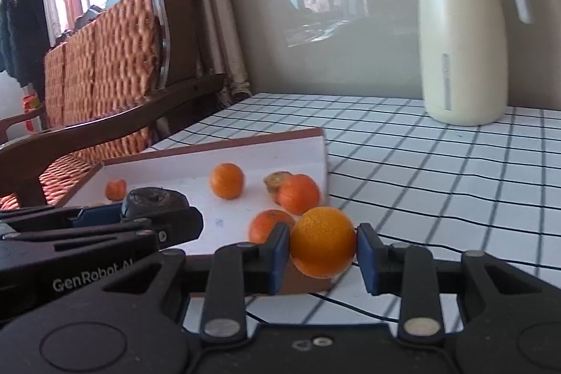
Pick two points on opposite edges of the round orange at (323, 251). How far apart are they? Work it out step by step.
Physical span ≈ 3.0 cm
Edge pixels: (323, 207), (323, 278)
Span in pixels = 278 - 207 = 71 px
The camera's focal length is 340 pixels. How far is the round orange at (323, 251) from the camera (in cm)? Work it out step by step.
Depth = focal length · physical span / span in pixels = 340 · 3.0 / 71 = 14.4 cm
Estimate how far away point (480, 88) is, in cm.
42.7
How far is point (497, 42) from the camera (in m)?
0.408
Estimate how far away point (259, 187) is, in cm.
38.5
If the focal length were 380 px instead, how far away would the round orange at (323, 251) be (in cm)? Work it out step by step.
Depth = focal length · physical span / span in pixels = 380 · 3.0 / 71 = 16.1 cm
